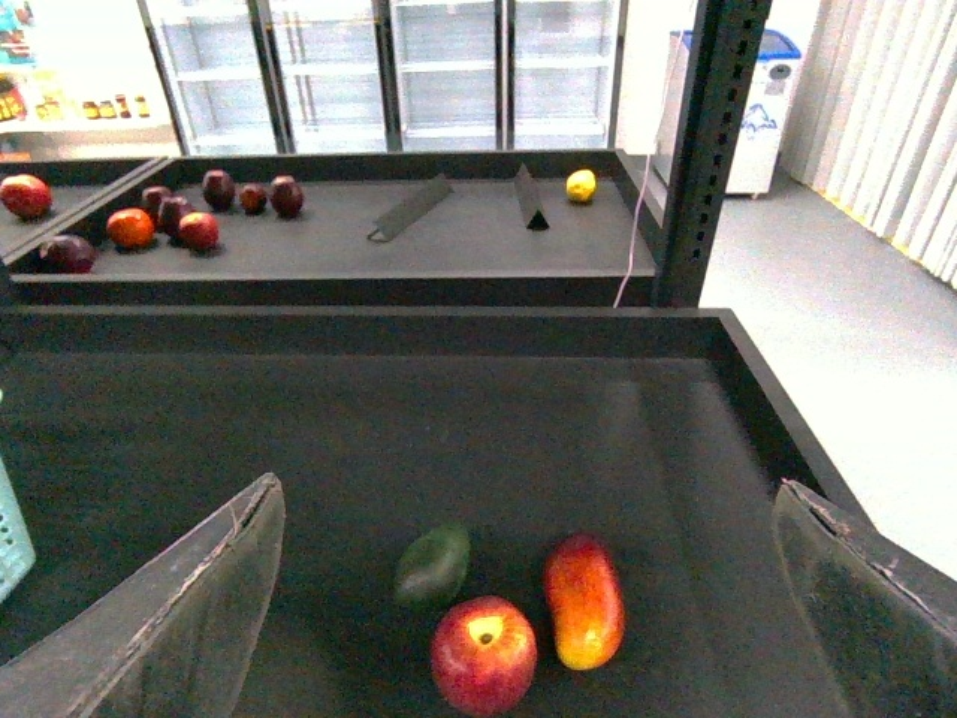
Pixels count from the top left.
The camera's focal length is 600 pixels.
1. Gripper yanks the red-orange-yellow mango sideways, camera view: which way does it go, left or right? Answer in JSON.
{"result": "left"}
2. Suppose the dark green fruit at (435, 564) gets packed so it sits right over the red-orange-yellow mango. In the photo, does the dark green fruit at (435, 564) move right or left? Answer in JSON.
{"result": "right"}
3. Gripper yanks the dark green fruit at (435, 564) sideways, camera view: which way does it go, right or left? Answer in JSON.
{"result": "right"}
